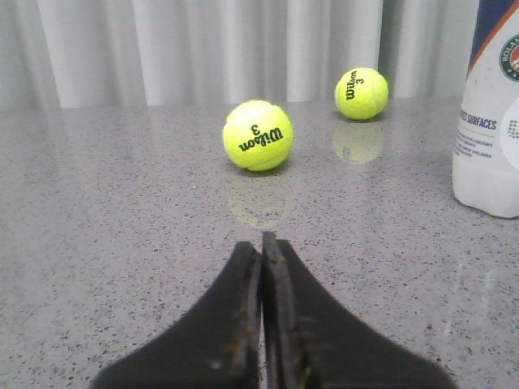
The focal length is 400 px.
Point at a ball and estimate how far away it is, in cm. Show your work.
Position in the image: (361, 95)
Endpoints: (334, 93), (388, 93)
Size in the image = 388 - 334 = 54 px
True size ≈ 6.6 cm
Distance from the camera = focal length · true size / size in the image = 400 · 6.6 / 54 = 48.9 cm
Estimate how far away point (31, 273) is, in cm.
25.1
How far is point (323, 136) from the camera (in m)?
0.479
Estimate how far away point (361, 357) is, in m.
0.059
